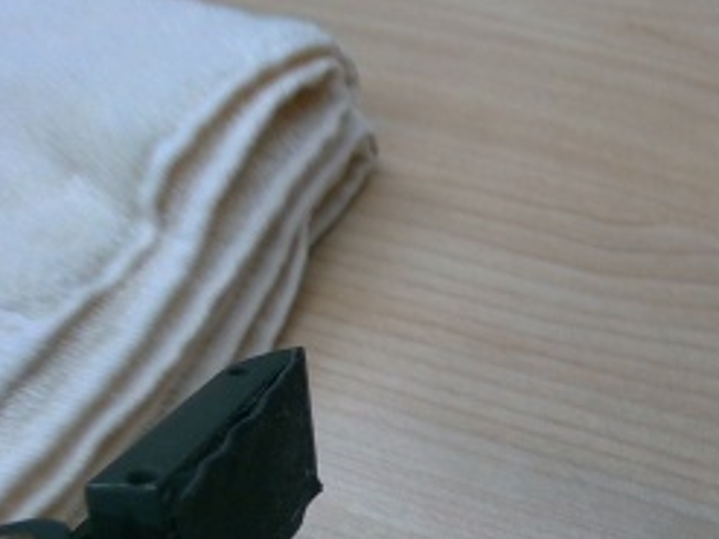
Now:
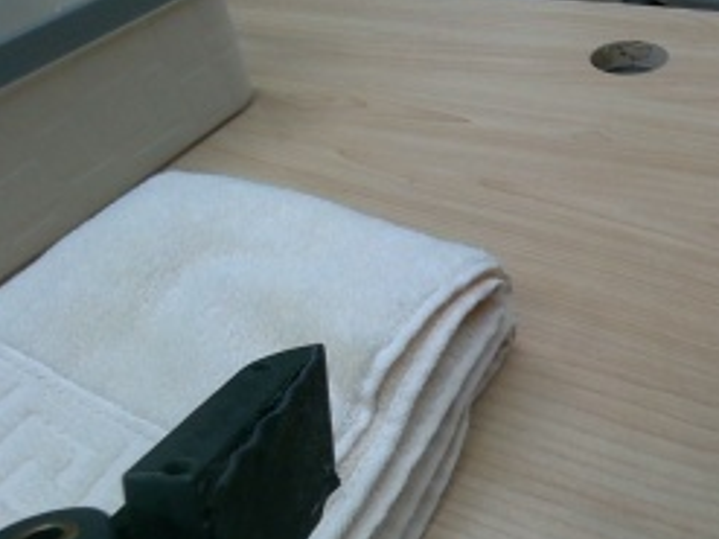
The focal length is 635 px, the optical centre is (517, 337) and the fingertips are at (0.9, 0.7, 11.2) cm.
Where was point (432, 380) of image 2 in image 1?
[240, 186]
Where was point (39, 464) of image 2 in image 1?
out of view
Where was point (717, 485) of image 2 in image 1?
[616, 312]
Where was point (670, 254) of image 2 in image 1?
[574, 58]
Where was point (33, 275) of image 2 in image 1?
out of view
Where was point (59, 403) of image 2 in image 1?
out of view
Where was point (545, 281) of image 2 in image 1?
[421, 92]
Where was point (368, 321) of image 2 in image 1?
[144, 107]
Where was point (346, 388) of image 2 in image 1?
[117, 196]
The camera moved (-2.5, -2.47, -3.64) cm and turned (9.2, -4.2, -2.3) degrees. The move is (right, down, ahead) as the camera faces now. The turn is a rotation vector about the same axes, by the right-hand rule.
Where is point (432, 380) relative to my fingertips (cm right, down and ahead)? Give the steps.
In image 1: (240, 186)
Lens distortion: small
Without the rotation = (240, 186) rotated by (-9.2, 4.2, 2.3) degrees = (304, 284)
Parallax in x = 304 - 432 = -128 px
Pixels from centre = 304 - 517 = -213 px
Depth = (focal length * move right - pixels from centre * move ahead) / parallax = (635 * (-2.5) - (-213) * (-3.64)) / (-128) = (-1587.5 - 775.32) / (-128) = -2362.82 / (-128) = 18.5 cm
Right of the camera = (x - centre x) * depth / focal length = (432 - 517) * 18.5 / 635 = -2.5 cm
Down from the camera = (y - centre y) * depth / focal length = (380 - 337) * 18.5 / 635 = 1.3 cm
From the fingertips = (right, down, depth) - fingertips = (-2.5, 1.3, 18.5) - (0.9, 0.7, 11.2) = (-3.4, 0.6, 7.3) cm
Between the fingers? no
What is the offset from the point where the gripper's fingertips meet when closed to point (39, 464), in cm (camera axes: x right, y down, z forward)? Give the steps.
In image 1: out of view, so can't triangulate
Depth: about 16.9 cm
Right of the camera: about -12.9 cm
Down from the camera: about 3.4 cm
From the fingertips = (right, down, depth) - fingertips = (-12.9, 3.4, 16.9) - (0.9, 0.7, 11.2) = (-13.8, 2.7, 5.7) cm
Between the fingers? no
